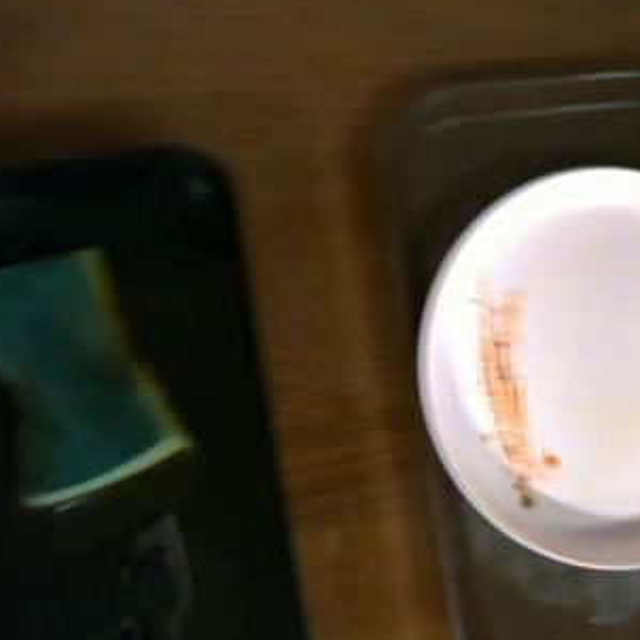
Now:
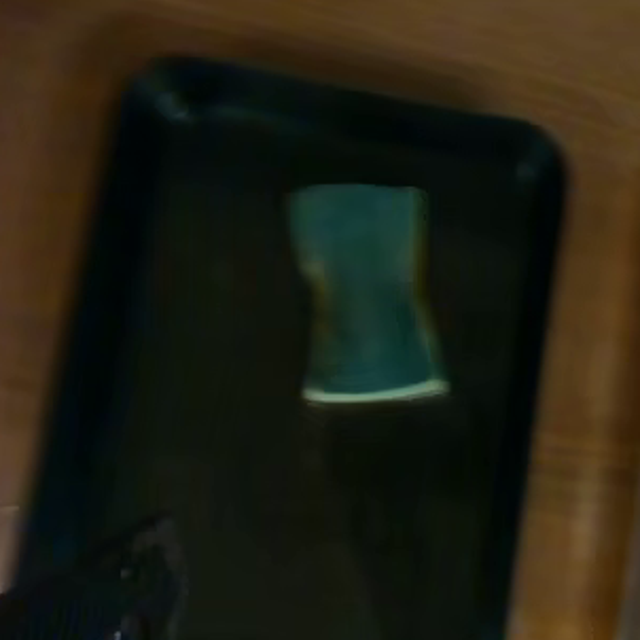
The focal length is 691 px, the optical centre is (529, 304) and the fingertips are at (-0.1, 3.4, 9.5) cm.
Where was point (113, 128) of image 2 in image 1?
out of view
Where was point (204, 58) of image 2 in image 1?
out of view
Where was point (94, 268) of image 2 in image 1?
out of view
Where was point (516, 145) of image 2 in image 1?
[172, 172]
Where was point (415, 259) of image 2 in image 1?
[113, 321]
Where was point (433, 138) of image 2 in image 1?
[81, 193]
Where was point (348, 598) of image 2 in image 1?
out of view
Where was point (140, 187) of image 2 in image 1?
out of view
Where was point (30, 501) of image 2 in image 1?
out of view
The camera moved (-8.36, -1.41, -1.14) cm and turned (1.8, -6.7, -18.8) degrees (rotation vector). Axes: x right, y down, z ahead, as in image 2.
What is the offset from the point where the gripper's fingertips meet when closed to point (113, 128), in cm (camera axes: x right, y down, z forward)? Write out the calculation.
Same point in image 1: out of view, so can't triangulate
Estimated depth ≈ 27.2 cm
Right of the camera ≈ -16.6 cm
Down from the camera ≈ -7.0 cm
From the fingertips = (right, down, depth) - fingertips = (-16.6, -7.0, 27.2) - (-0.1, 3.4, 9.5) = (-16.5, -10.4, 17.7) cm
Between the fingers? no
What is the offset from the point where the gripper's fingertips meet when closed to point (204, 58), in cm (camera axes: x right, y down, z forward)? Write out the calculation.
Same point in image 1: out of view, so can't triangulate
Estimated depth ≈ 27.9 cm
Right of the camera = (x - centre x) · depth / focal length = (204 - 529) · 27.9 / 691 = -13.1 cm
Down from the camera = (y - centre y) · depth / focal length = (58 - 304) · 27.9 / 691 = -9.9 cm
From the fingertips = (right, down, depth) - fingertips = (-13.1, -9.9, 27.9) - (-0.1, 3.4, 9.5) = (-13.0, -13.3, 18.4) cm
Between the fingers? no
